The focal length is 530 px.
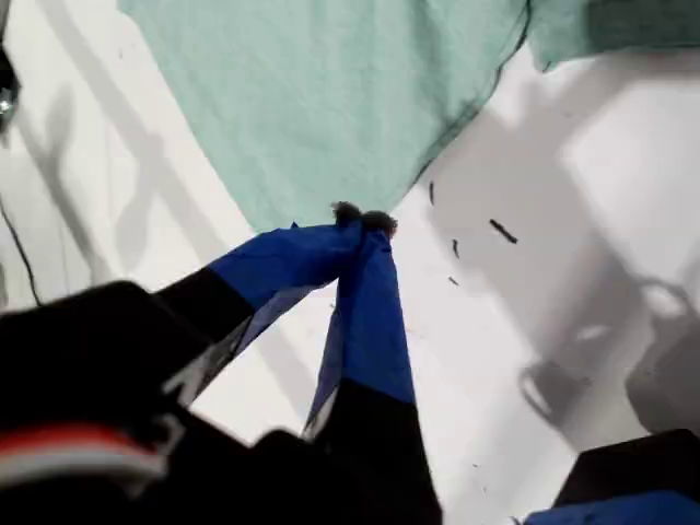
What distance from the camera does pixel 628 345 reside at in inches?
8.68

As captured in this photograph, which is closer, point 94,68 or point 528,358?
point 528,358

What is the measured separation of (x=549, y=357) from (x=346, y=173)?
0.447ft

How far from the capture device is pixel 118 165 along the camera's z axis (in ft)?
1.349

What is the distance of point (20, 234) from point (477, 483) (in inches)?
19.12

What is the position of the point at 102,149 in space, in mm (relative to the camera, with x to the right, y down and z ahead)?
(-189, -88, 419)

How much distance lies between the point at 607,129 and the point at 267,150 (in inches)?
7.07

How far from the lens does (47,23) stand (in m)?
0.425

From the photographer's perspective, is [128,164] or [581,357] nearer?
[581,357]

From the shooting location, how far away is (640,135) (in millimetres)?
201

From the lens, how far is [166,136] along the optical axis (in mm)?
372

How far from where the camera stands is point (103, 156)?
420 millimetres

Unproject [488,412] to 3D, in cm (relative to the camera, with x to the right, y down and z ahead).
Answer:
(7.0, 7.5, 26.8)

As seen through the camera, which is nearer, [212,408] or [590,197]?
[590,197]

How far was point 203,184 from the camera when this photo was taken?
1.184 ft

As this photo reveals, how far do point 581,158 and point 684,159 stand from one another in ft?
0.116

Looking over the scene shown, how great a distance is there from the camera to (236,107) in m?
0.319
